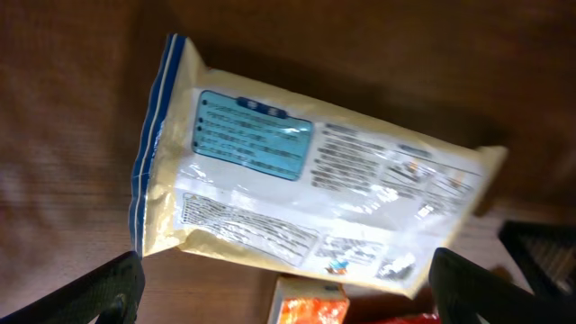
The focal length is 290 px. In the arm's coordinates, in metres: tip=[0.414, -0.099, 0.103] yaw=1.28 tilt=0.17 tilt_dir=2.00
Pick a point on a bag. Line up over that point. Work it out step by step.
Bag: pixel (286, 185)
Going straight down, the gripper lands at: (271, 181)
Error right in the picture ≈ 0.008 m
Error up in the picture ≈ -0.004 m
Picture right, in the arm's axes = (cos(yaw), sin(yaw)) = (cos(1.28), sin(1.28)) = (0.287, 0.958)
Picture up, in the arm's axes = (-sin(yaw), cos(yaw)) = (-0.958, 0.287)
Move = error right × picture right + error up × picture up = 0.008 × (0.287, 0.958) + (-0.004) × (-0.958, 0.287) = (0.006, 0.007) m
Goal = tip + move = (0.414, -0.099) + (0.006, 0.007) = (0.420, -0.092) m
Length of the move = √(0.006² + 0.007²) = 0.009 m
Lined up before moving (within 0.02 m)? 0.009 < 0.02, so yes
